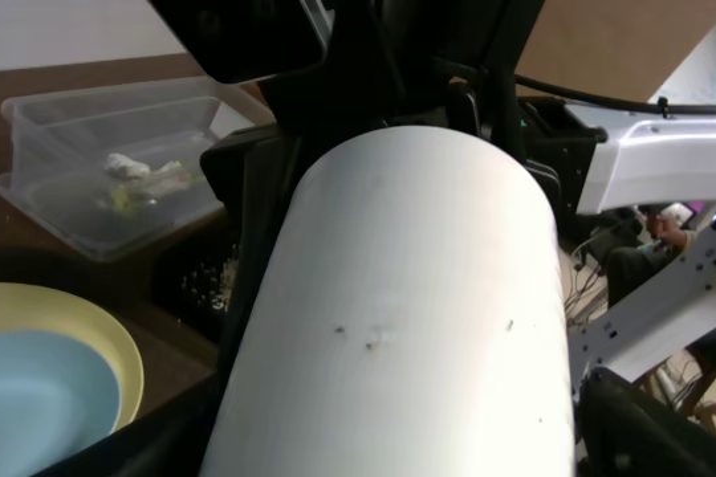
The distance from the gripper fingertips to the light blue bowl @ 51,379 is what?
35.5 centimeters.
Should the end effector go left or right so it's aligned with the yellow plate @ 24,306?
Left.
